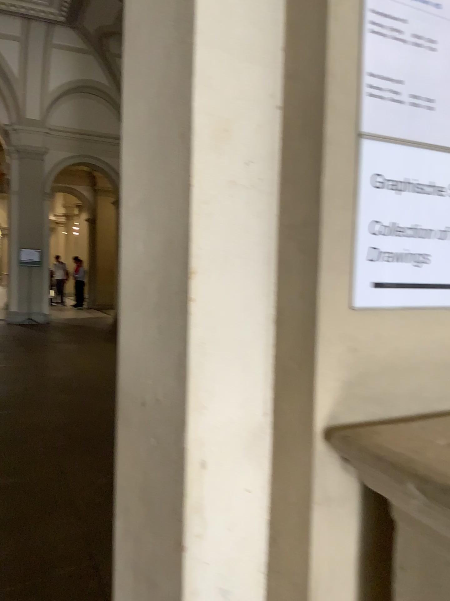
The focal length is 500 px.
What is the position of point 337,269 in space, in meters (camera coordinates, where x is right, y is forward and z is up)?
(0.20, 0.87, 0.04)

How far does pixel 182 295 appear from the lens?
0.95m

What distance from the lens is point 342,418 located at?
88 centimetres

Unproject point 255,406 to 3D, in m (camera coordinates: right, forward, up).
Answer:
(0.06, 0.97, -0.22)

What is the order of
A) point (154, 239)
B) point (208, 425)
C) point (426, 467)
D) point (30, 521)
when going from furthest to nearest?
1. point (30, 521)
2. point (154, 239)
3. point (208, 425)
4. point (426, 467)

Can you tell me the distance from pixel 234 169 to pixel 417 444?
21.9 inches

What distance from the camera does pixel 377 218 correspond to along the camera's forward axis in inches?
34.9

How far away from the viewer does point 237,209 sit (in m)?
0.92

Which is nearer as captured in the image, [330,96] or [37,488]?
[330,96]

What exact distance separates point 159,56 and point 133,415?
2.52ft

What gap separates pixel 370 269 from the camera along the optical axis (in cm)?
91

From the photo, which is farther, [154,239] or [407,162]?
[154,239]

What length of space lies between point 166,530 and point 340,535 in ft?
1.08

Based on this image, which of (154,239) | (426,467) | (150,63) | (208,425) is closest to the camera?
(426,467)

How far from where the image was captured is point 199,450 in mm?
968

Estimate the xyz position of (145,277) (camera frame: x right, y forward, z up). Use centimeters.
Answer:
(-18, 113, 4)

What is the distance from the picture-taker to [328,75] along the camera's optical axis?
2.85ft

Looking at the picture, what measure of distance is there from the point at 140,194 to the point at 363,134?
0.53m

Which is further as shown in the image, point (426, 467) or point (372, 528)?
point (372, 528)

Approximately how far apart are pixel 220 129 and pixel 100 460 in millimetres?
2915

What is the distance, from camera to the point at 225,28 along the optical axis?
3.00 feet

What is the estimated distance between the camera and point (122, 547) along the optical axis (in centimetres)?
123

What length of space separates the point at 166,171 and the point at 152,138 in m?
0.26
